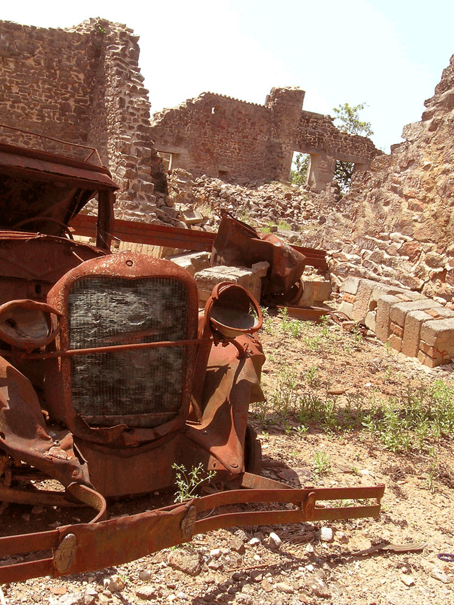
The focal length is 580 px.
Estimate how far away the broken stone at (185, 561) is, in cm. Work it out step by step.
Edge pixels: (167, 557), (201, 566)
Physical size ≈ 16.9 cm
Size in pixels = √((201 - 167)² + (566 - 557)²) = 35 px
Depth = focal length × physical size / size in pixels = 580 × 16.9 / 35 = 280.1 cm
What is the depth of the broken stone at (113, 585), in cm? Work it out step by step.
Edge pixels: (104, 585), (121, 577)
Physical size ≈ 8.5 cm
Size in pixels = √((121 - 104)² + (585 - 577)²) = 19 px
Depth = focal length × physical size / size in pixels = 580 × 8.5 / 19 = 259.5 cm
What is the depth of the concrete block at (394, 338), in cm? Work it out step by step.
Edge pixels: (397, 324), (393, 348)
Physical size ≈ 32.1 cm
Size in pixels = √((397 - 393)² + (348 - 324)²) = 24 px
Depth = focal length × physical size / size in pixels = 580 × 32.1 / 24 = 775.8 cm
